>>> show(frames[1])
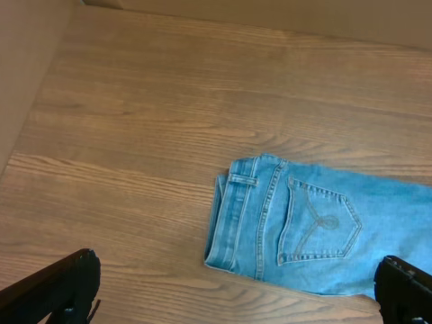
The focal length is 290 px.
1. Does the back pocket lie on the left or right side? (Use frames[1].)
right
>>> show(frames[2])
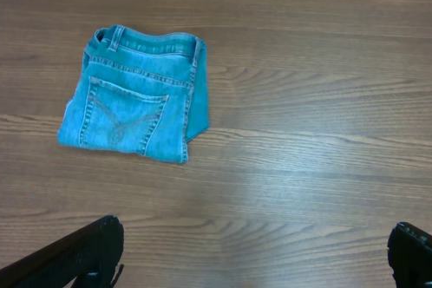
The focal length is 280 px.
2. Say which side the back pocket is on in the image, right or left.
left
